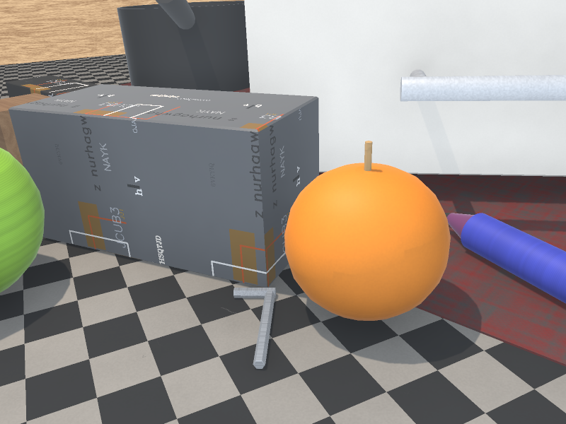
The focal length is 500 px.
Work out how far the spot at pixel 407,287 is from the camera's viewpoint. In cm, please. 16.2
Would you say the pot @ 187,46 or the spot at pixel 302,287 is farther from the camera? pot @ 187,46
How far from the camera would you say the box @ 172,173 is, in cm? 20.5
How far is the hex key @ 264,320 from where the picture was taken, in cm? 18.5
From the camera's point of view, is the spot at pixel 219,74 or the spot at pixel 431,99 farther away? spot at pixel 219,74
